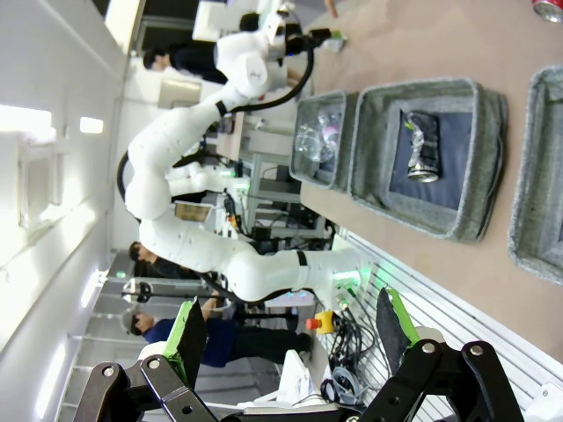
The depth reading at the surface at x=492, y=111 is 34.4 centimeters.
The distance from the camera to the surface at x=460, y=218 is 36.2 centimeters.
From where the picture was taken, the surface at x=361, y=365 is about 88.0 centimeters away.
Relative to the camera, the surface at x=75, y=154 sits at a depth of 319.7 centimeters.
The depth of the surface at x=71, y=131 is 301.8 centimeters.
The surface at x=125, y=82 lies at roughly 511.2 centimeters from the camera.
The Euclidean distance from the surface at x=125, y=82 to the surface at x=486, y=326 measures 626.8 centimeters.
